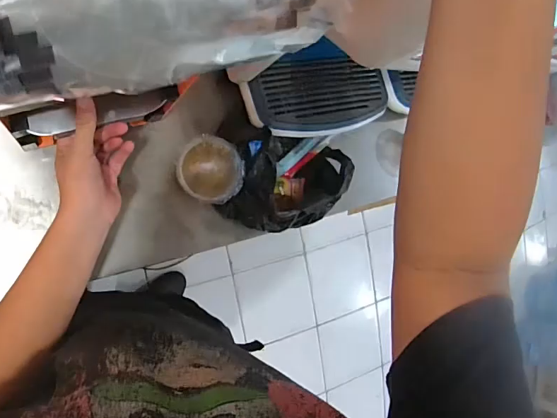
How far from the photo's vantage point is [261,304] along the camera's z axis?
1.614m

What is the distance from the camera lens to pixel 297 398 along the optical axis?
0.313 m

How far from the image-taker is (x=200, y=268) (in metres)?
1.497

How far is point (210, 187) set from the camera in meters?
0.591

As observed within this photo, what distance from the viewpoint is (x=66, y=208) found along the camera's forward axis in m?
0.395

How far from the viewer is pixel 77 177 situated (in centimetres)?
39.9

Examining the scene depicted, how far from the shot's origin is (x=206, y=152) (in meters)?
0.589

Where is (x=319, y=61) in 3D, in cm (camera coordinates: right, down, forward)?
(7.4, -23.3, 67.0)

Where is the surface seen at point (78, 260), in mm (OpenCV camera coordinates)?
(-195, 52, 394)

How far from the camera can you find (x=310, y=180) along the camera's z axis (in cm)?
74.0

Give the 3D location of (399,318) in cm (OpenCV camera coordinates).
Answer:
(8.5, 7.3, 28.6)

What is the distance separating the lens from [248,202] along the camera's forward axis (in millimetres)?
665
